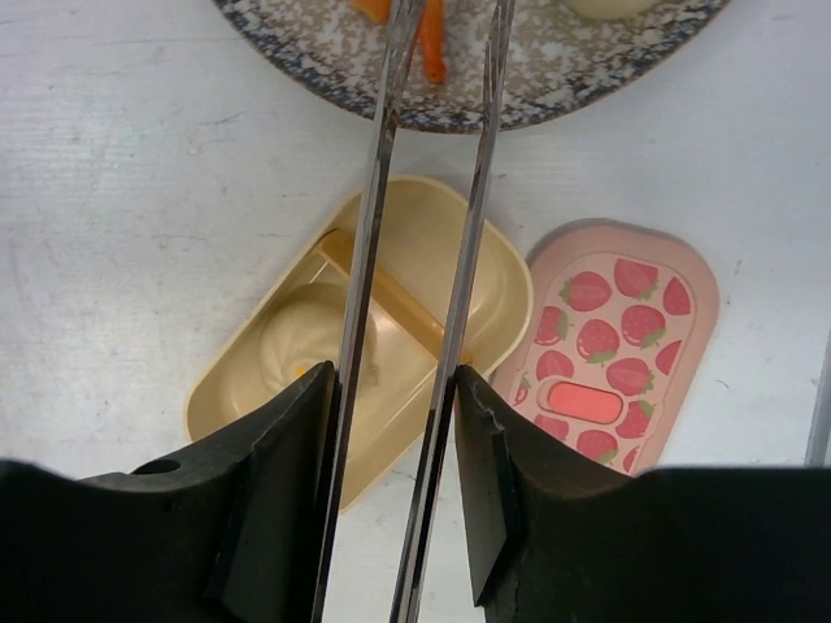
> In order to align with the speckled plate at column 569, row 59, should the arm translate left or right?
Right
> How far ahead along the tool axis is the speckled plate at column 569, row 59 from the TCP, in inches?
6.0 in
